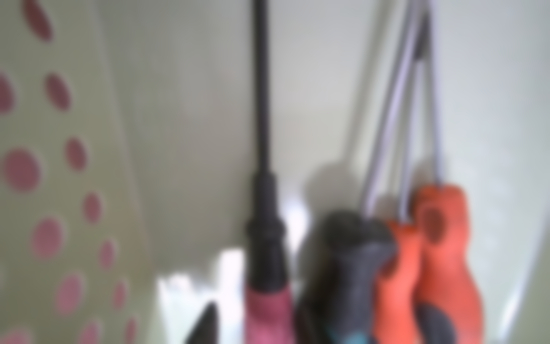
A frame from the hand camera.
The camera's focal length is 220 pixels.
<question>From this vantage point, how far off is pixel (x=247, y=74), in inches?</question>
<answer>3.2</answer>
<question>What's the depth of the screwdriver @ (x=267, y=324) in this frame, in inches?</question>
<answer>3.4</answer>
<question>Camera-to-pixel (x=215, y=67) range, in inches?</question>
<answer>3.1</answer>
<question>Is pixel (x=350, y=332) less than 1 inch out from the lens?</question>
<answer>no</answer>
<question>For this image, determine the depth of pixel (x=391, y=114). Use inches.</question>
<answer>3.6</answer>
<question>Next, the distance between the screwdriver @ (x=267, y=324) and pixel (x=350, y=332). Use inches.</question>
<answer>1.2</answer>
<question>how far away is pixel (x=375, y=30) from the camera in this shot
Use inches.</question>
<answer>3.4</answer>
